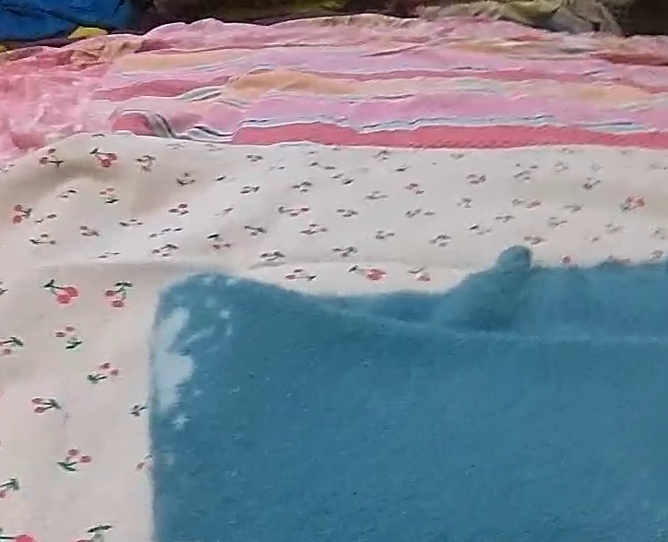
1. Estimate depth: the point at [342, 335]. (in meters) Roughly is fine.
It's about 0.24 meters away.
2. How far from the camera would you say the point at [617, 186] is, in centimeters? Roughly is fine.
47 centimeters or so.
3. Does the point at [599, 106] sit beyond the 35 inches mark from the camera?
no
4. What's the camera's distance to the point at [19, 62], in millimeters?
It's roughly 936 millimeters from the lens.
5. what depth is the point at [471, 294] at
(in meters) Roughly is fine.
I'd estimate 0.31 meters.
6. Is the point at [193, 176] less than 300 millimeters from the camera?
no
